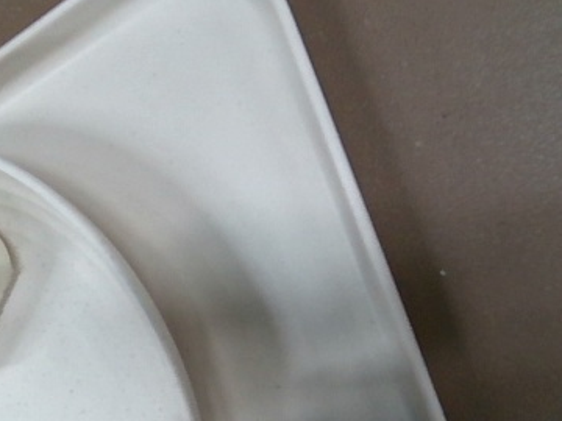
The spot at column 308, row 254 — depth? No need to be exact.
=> 0.16 meters.
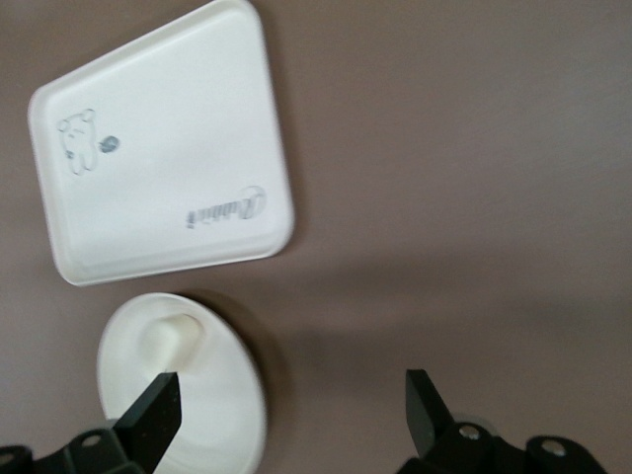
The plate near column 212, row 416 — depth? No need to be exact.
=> 0.37 meters.
